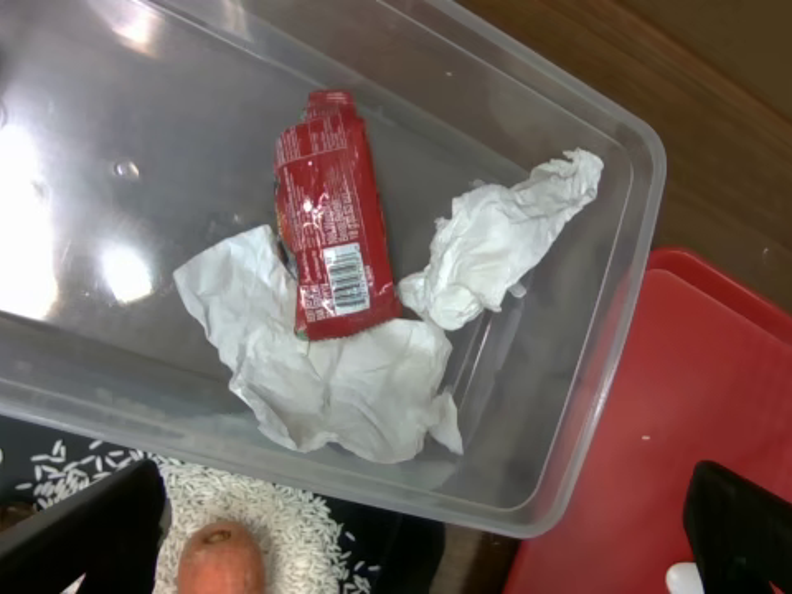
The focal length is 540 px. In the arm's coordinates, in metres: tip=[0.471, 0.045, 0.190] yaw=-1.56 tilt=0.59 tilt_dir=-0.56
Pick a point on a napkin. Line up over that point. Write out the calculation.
Napkin: pixel (347, 380)
Spot straight below the gripper: (306, 382)
Error right in the picture ≈ 0.021 m
Error up in the picture ≈ -0.001 m
Picture right, in the arm's axes = (cos(yaw), sin(yaw)) = (cos(-1.56), sin(-1.56)) = (0.011, -1.000)
Picture up, in the arm's axes = (-sin(yaw), cos(yaw)) = (1.000, 0.011)
Move = error right * picture right + error up * picture up = 0.021 * (0.011, -1.000) + (-0.001) * (1.000, 0.011) = (-0.001, -0.021) m
New position = tip + move = (0.471, 0.045) + (-0.001, -0.021) = (0.470, 0.024) m
Length of the move = sqrt((-0.001)^2 + (-0.021)^2) = 0.021 m
Lined up before moving (within 0.02 m)? 0.021 >= 0.02, so no
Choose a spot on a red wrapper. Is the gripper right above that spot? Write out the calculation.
Red wrapper: pixel (332, 215)
Spot straight below the gripper: (306, 382)
Error right in the picture ≈ 0.011 m
Error up in the picture ≈ 0.077 m
Picture right, in the arm's axes = (cos(yaw), sin(yaw)) = (cos(-1.56), sin(-1.56)) = (0.011, -1.000)
Picture up, in the arm's axes = (-sin(yaw), cos(yaw)) = (1.000, 0.011)
Move = error right * picture right + error up * picture up = 0.011 * (0.011, -1.000) + 0.077 * (1.000, 0.011) = (0.077, -0.010) m
New position = tip + move = (0.471, 0.045) + (0.077, -0.010) = (0.548, 0.035) m
Length of the move = sqrt(0.077^2 + (-0.010)^2) = 0.078 m
Lined up (within 0.02 m)? 0.078 >= 0.02, so no
